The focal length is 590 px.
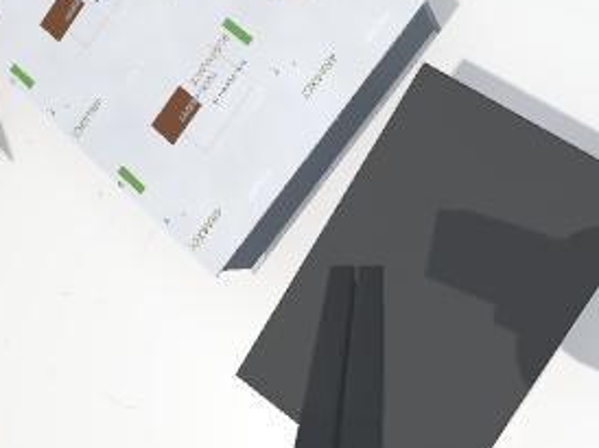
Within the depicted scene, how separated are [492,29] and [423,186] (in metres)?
0.07

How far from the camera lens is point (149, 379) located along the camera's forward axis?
27.1cm

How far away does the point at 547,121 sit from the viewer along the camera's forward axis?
0.21 meters

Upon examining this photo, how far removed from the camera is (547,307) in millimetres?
174

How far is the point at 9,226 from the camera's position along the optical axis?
30.6 centimetres

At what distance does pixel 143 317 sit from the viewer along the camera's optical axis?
0.27 m

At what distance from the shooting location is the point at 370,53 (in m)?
0.20

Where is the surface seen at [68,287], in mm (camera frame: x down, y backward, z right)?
(29, -291, -103)

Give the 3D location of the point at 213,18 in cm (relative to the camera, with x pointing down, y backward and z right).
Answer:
(-7.8, -23.0, -3.1)

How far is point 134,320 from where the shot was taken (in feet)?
0.91

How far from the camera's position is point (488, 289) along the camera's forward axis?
0.18 metres

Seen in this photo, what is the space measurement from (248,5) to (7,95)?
0.15m
